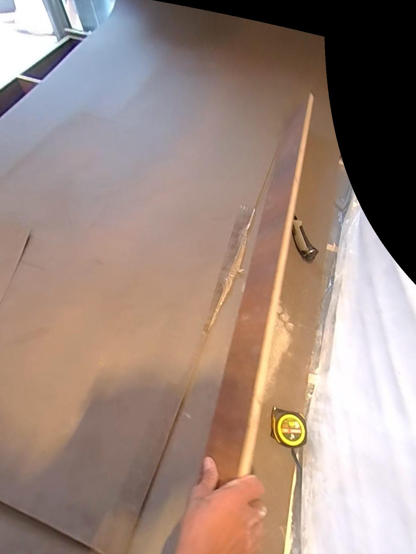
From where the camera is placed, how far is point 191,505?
0.352 metres

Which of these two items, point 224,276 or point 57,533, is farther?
point 224,276

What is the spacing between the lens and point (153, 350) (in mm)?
566

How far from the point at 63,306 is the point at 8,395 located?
0.199 m

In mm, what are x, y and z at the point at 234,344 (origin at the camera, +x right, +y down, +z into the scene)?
(58, 145, 534)

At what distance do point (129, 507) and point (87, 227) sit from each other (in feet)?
2.072

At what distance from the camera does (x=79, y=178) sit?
37.58 inches

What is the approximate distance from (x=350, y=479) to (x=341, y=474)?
1.6cm

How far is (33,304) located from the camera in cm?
58.5

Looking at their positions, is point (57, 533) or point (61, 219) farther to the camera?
point (61, 219)

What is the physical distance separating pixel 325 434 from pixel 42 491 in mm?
512

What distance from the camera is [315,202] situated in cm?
74.8

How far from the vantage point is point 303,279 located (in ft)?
2.099

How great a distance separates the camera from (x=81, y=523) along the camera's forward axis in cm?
41.8

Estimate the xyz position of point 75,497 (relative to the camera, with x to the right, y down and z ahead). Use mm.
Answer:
(-230, 384, 433)

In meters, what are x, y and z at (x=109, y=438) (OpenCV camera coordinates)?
(-0.190, 0.311, 0.479)

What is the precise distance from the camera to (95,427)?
48.5 cm

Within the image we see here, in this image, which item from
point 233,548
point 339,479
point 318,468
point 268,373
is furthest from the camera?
point 268,373

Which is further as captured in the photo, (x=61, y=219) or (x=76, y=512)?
(x=61, y=219)

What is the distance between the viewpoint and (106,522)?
42.1cm

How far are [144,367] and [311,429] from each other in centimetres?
35.9

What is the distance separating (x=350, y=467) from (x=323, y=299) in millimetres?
350

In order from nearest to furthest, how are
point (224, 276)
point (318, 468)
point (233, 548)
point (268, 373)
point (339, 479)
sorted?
point (233, 548), point (339, 479), point (318, 468), point (268, 373), point (224, 276)
